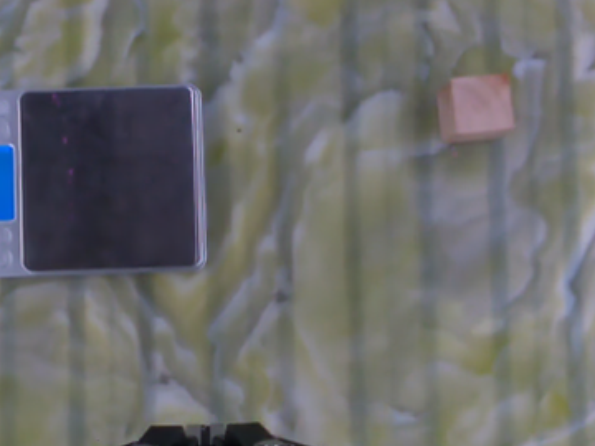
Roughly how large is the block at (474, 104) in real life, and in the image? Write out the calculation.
Real size ~ 3.3 cm
Opposite edges: (472, 77), (478, 139)
Size in pixels = sqrt((478 - 472)**2 + (139 - 77)**2) = 62 px
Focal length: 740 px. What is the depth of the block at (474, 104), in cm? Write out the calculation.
Depth = focal length * real size / size in pixels = 740 * 3.3 / 62 = 39.4 cm
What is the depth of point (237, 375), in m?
0.428
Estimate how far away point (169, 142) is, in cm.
41.9
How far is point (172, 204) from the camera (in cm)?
41.8
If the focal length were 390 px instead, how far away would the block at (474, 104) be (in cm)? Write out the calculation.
Depth = focal length * real size / size in pixels = 390 * 3.3 / 62 = 20.8 cm
